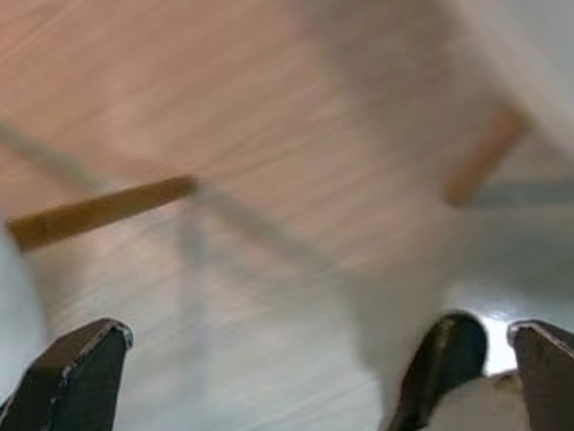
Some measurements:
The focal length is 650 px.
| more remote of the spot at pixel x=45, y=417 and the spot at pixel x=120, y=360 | the spot at pixel x=120, y=360 |
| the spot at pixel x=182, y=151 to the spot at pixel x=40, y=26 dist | 230mm |
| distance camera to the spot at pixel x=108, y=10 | 744mm |
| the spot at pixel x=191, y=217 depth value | 711mm |
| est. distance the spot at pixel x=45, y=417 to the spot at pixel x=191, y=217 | 640mm |
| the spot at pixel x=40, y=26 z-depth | 761mm |
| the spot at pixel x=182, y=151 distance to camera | 718mm |
